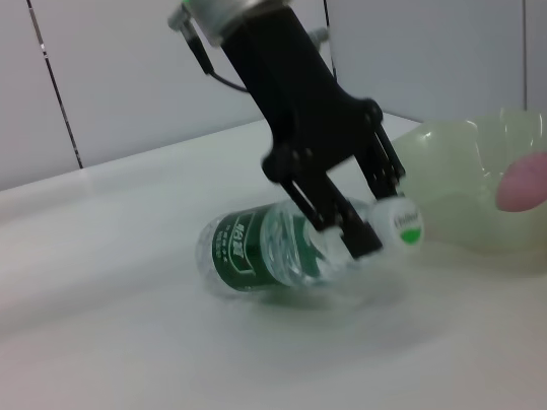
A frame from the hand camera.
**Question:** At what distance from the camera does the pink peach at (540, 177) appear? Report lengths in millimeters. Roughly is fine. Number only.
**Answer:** 457

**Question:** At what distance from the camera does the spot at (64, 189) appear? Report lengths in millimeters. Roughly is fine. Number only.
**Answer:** 785

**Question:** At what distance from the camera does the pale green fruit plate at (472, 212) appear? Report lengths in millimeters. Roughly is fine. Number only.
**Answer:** 426

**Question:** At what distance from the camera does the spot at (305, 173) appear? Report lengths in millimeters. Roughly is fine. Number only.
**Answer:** 324

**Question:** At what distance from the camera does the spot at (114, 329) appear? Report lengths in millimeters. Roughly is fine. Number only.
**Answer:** 454

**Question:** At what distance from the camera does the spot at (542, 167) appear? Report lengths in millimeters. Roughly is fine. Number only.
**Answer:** 460

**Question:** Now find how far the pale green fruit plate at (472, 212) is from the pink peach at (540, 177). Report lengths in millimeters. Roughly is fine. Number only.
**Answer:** 74

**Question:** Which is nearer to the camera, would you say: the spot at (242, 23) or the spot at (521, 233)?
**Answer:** spot at (242, 23)

